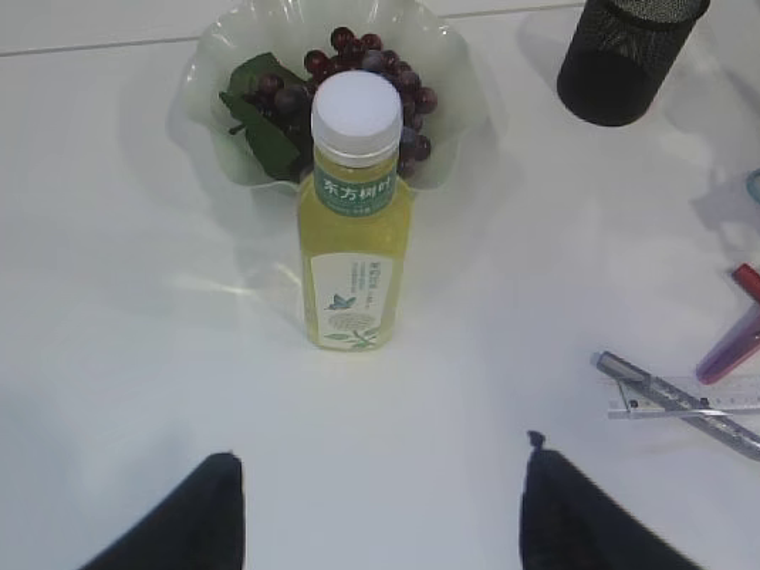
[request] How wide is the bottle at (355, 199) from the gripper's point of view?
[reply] 5.8cm
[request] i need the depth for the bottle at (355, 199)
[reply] 33.4cm
